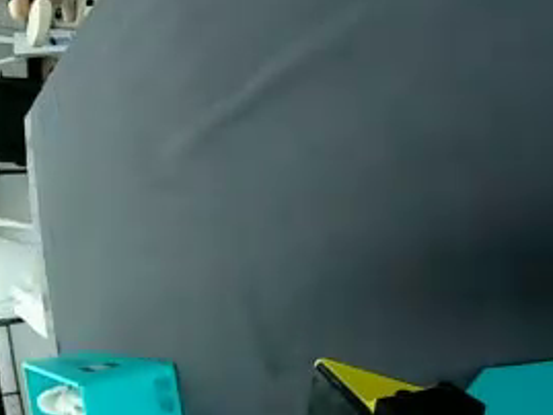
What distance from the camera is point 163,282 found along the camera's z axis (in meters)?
0.58

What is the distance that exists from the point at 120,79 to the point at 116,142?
0.348ft

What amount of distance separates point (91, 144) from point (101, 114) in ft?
0.23

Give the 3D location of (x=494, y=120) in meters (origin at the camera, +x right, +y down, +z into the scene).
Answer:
(0.157, -0.058, 0.274)

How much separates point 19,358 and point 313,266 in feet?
10.35

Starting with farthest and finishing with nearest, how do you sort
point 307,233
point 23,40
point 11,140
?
point 23,40 → point 11,140 → point 307,233

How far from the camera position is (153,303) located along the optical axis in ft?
1.96

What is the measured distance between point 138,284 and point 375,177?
0.42 meters

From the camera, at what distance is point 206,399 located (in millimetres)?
512

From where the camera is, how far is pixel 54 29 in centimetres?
247.8

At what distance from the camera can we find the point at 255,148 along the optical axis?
44.0 cm

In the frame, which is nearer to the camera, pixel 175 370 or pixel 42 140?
pixel 175 370

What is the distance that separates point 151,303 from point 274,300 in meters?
0.25

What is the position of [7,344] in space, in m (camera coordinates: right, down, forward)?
(-1.924, 1.044, 2.636)

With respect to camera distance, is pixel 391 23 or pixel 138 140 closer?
pixel 391 23

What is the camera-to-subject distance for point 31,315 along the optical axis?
7.991 ft

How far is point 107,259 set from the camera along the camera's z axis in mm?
703

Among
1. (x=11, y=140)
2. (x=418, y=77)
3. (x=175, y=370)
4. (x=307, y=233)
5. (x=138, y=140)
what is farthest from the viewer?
(x=11, y=140)

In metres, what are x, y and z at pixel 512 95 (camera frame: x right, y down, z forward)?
(0.169, -0.073, 0.263)

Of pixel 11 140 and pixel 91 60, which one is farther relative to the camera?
pixel 11 140

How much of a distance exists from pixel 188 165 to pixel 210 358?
24.0cm

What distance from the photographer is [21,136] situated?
194.8 centimetres

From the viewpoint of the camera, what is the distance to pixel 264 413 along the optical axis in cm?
43.9
